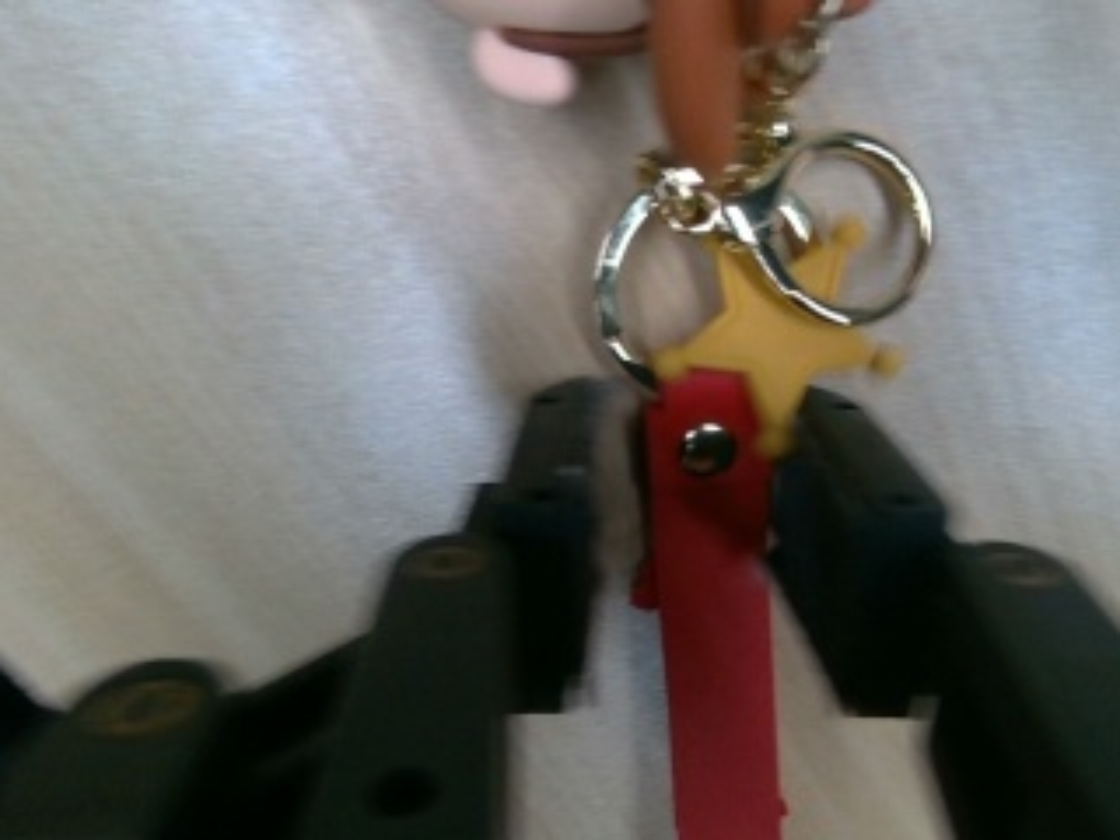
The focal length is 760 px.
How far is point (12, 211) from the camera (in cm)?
9.9
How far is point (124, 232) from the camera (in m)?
0.100
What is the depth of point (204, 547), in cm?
11.5
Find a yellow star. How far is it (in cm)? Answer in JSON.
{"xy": [768, 341], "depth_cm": 8.7}
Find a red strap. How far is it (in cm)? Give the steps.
Position in the image: (701, 582)
Endpoints: (660, 608), (768, 604)
Size in the image = √((768 − 660)² + (608 − 604)²) = 108 px
Physical size ≈ 1.3 cm
Distance = focal length × physical size / size in the image = 760 × 1.3 / 108 = 9.1 cm
